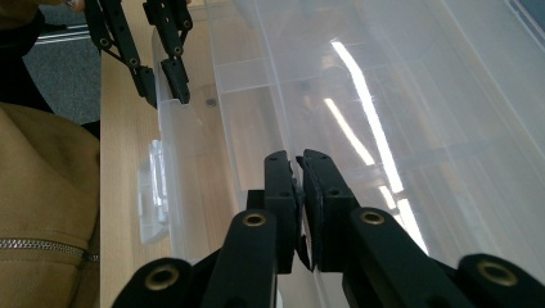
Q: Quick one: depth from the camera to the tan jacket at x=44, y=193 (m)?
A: Around 0.238 meters
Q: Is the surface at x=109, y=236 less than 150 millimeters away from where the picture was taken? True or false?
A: False
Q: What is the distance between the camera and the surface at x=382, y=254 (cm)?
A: Around 5.6 centimeters
